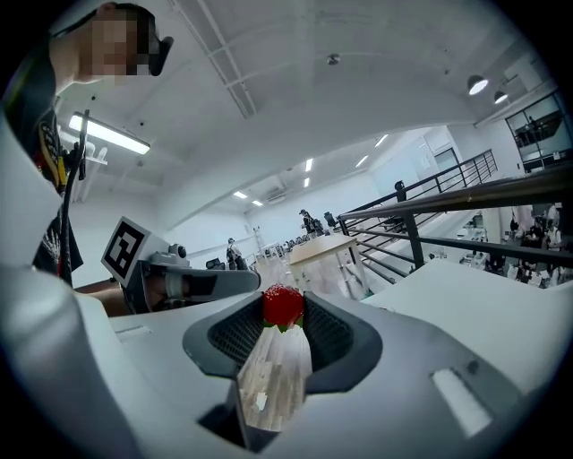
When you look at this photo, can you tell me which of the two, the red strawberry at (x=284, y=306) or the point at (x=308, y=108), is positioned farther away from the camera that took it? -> point at (x=308, y=108)
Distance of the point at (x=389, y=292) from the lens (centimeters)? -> 40
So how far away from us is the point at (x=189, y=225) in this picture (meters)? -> 3.38
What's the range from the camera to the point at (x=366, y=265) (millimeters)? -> 1718
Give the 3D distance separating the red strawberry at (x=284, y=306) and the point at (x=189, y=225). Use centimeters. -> 430
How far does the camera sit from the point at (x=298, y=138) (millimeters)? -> 2166
